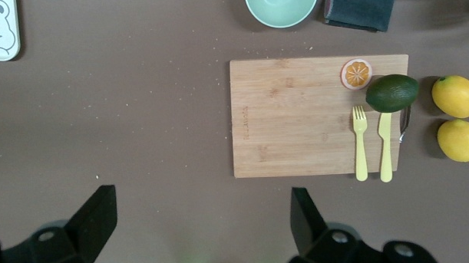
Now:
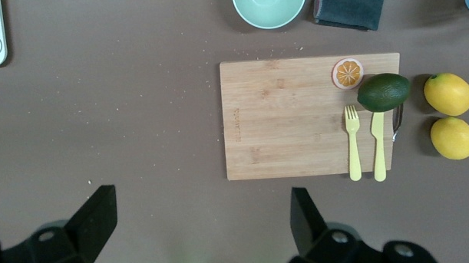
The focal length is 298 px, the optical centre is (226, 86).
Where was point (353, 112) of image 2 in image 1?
[361, 112]
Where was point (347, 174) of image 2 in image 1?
[353, 174]
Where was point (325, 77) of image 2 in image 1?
[333, 77]
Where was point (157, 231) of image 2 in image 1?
[163, 227]
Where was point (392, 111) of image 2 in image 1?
[400, 112]
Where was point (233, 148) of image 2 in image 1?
[241, 146]
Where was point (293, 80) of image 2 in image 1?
[302, 80]
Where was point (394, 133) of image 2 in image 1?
[401, 134]
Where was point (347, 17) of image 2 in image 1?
[357, 18]
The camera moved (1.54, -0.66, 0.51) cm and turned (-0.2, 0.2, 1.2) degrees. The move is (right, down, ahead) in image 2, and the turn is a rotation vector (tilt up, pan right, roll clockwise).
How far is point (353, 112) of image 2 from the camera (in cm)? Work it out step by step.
Match in image 1: (361, 112)
Lens distortion: small
Without the rotation = (361, 112) rotated by (0.2, -0.2, -1.2) degrees = (360, 108)
Shift in x = 360 - 353 = 7 px, too small to triangulate
Depth ≈ 55.1 cm
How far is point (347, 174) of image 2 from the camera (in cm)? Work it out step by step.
Match in image 1: (353, 174)
Lens distortion: small
Without the rotation = (353, 174) rotated by (0.2, -0.2, -1.2) degrees = (353, 170)
Shift in x = 353 - 347 = 6 px, too small to triangulate
Depth ≈ 60.3 cm
